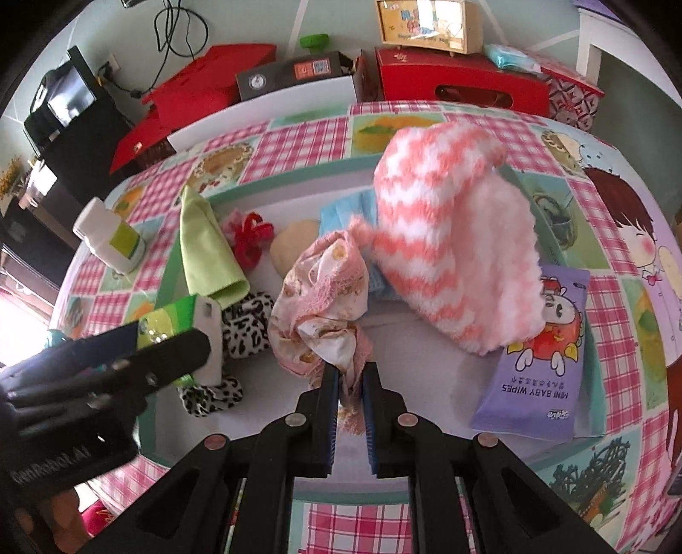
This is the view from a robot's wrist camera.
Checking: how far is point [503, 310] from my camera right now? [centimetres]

12.0 centimetres

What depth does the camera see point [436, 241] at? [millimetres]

105 millimetres

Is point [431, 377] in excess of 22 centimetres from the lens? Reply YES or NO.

NO

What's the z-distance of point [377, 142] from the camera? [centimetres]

24.5 centimetres

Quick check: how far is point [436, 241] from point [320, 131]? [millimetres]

263 millimetres

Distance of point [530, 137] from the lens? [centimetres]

21.8 centimetres

